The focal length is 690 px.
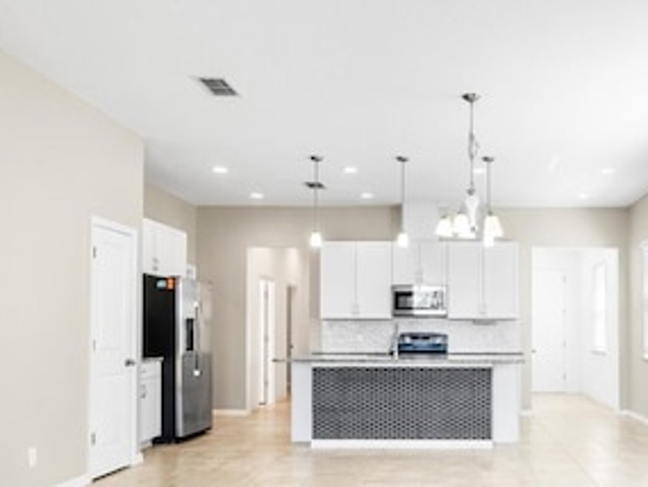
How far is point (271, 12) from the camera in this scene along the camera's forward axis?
399 centimetres

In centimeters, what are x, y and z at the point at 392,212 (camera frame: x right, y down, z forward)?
(96, -40, 940)

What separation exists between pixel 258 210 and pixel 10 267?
16.9 ft

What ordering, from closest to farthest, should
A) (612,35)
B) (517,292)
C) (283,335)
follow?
(612,35) → (517,292) → (283,335)

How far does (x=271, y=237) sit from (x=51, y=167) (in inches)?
182

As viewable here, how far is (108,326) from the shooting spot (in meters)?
5.93

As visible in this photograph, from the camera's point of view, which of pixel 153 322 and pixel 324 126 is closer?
pixel 324 126

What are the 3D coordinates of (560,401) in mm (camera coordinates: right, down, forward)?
(3826, 2558, 10460)

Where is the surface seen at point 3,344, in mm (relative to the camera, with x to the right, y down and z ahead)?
(-1885, 647, 4657)

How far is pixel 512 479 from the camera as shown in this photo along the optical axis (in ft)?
16.4

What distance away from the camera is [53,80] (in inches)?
210

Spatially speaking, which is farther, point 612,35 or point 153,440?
point 153,440

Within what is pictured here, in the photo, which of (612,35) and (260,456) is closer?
(612,35)

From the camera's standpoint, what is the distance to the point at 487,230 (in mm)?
5505

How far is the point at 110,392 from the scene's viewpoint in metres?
5.90

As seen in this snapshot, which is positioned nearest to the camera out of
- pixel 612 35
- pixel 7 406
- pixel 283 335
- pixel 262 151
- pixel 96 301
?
pixel 612 35

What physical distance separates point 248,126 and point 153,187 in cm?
302

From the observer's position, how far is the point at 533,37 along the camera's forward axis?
3.94m

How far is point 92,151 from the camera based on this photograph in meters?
5.79

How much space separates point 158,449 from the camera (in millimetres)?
7134

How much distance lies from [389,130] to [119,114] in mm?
2113

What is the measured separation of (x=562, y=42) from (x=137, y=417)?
4.74 metres

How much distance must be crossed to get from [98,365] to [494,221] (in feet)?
10.8
